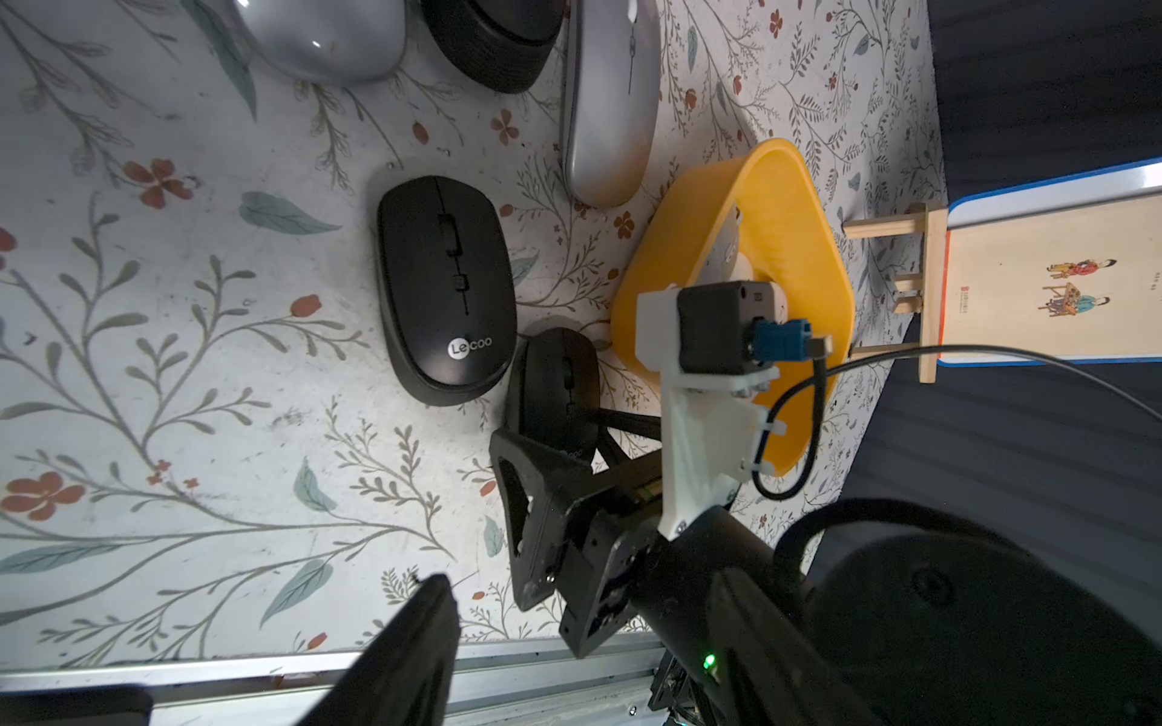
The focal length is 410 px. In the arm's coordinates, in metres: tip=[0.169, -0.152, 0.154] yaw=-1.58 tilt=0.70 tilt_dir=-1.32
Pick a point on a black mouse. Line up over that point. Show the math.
Black mouse: at (445, 273)
Going straight down, the gripper lands at: (397, 404)
Offset right in the image ≈ 0.018 m
Offset up in the image ≈ 0.059 m
Image right, in the arm's axes = (cos(yaw), sin(yaw)) = (cos(-1.58), sin(-1.58)) = (-0.009, -1.000)
Image up, in the arm's axes = (-sin(yaw), cos(yaw)) = (1.000, -0.009)
Move = offset right × image right + offset up × image up = 0.018 × (-0.009, -1.000) + 0.059 × (1.000, -0.009) = (0.059, -0.019) m
Target = tip + move = (0.169, -0.152) + (0.059, -0.019) = (0.228, -0.171) m
Distance to move = √(0.059² + (-0.019)²) = 0.062 m
Lined up before moving (within 0.02 m)? 0.062 ≥ 0.02, so no
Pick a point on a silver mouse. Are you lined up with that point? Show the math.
Silver mouse: at (615, 28)
Going straight down, the gripper lands at: (397, 404)
Offset right in the image ≈ 0.113 m
Offset up in the image ≈ 0.162 m
Image right, in the arm's axes = (cos(yaw), sin(yaw)) = (cos(-1.58), sin(-1.58)) = (-0.009, -1.000)
Image up, in the arm's axes = (-sin(yaw), cos(yaw)) = (1.000, -0.009)
Move = offset right × image right + offset up × image up = 0.113 × (-0.009, -1.000) + 0.162 × (1.000, -0.009) = (0.161, -0.114) m
Target = tip + move = (0.169, -0.152) + (0.161, -0.114) = (0.330, -0.266) m
Distance to move = √(0.161² + (-0.114)²) = 0.197 m
Lined up (within 0.02 m)? 0.197 ≥ 0.02, so no
